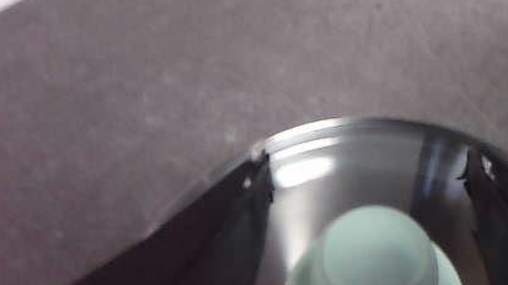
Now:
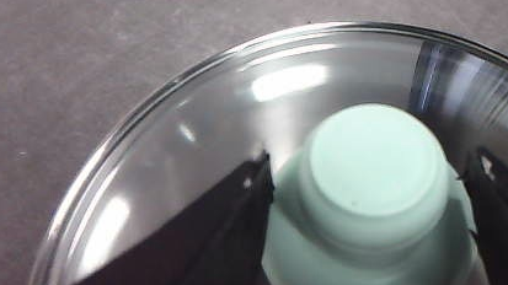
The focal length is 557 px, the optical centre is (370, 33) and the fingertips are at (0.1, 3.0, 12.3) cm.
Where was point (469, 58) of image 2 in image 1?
[467, 149]
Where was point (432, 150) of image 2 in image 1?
[424, 251]
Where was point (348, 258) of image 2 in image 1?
out of view
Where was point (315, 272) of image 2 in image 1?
out of view
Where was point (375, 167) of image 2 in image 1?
[378, 267]
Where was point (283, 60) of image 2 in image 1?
[301, 157]
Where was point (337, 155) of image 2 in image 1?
[345, 256]
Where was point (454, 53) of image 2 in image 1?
[454, 145]
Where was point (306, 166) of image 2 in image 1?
[319, 264]
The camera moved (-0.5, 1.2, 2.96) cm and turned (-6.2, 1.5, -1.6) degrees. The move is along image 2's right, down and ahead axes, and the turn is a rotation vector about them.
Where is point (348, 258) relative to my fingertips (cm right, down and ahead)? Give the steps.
In image 1: out of view, so can't triangulate
Depth ~ 10.4 cm
Right of the camera = (x - centre x) * depth / focal length = (348 - 370) * 10.4 / 557 = -0.4 cm
Down from the camera = (y - centre y) * depth / focal length = (258 - 33) * 10.4 / 557 = 4.2 cm
From the fingertips = (right, down, depth) - fingertips = (-0.4, 4.2, 10.4) - (0.1, 3.0, 12.3) = (-0.5, 1.2, -1.9) cm
Between the fingers? yes
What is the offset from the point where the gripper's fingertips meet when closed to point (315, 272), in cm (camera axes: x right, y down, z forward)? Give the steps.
In image 1: out of view, so can't triangulate
Depth ~ 10.9 cm
Right of the camera = (x - centre x) * depth / focal length = (315 - 370) * 10.9 / 557 = -1.1 cm
Down from the camera = (y - centre y) * depth / focal length = (272 - 33) * 10.9 / 557 = 4.7 cm
From the fingertips = (right, down, depth) - fingertips = (-1.1, 4.7, 10.9) - (0.1, 3.0, 12.3) = (-1.2, 1.7, -1.4) cm
Between the fingers? maybe
